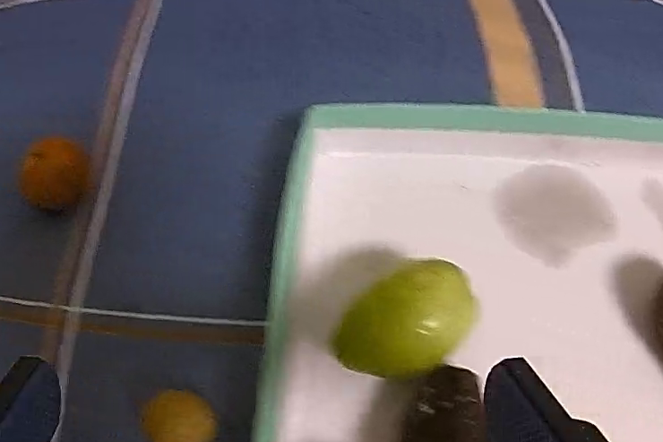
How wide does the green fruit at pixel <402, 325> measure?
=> 2.0 in
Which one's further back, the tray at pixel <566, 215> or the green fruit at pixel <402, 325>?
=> the tray
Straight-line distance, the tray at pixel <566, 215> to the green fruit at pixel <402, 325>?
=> 4.1 in
